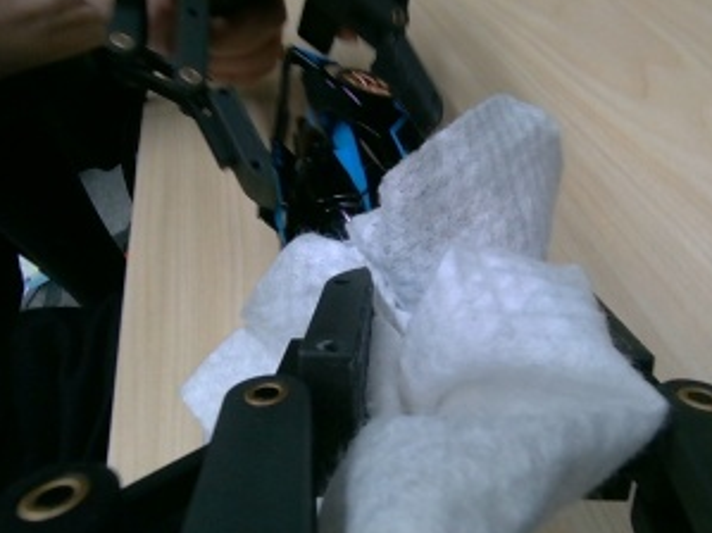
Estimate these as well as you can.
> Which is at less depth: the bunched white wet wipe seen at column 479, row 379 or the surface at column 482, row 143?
bunched white wet wipe seen at column 479, row 379
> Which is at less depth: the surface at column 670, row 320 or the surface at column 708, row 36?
surface at column 670, row 320
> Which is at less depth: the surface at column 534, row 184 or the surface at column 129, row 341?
surface at column 534, row 184
